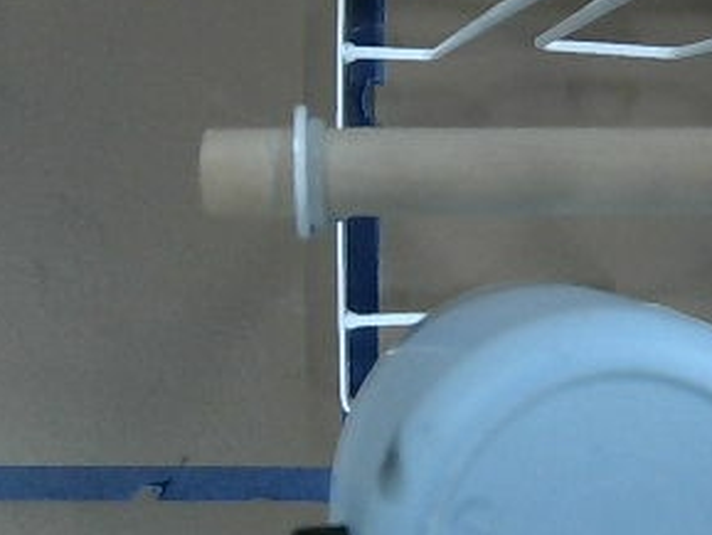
How much farther from the camera is the point at (356, 1) than the point at (671, 506) in cm? Answer in JSON.
=> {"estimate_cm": 20}
Estimate the camera's range to the point at (299, 166). Measure in cm. Answer in JSON.
=> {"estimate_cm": 17}
Find the depth of the point at (158, 67). Measure in cm. Answer in JSON.
=> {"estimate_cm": 35}
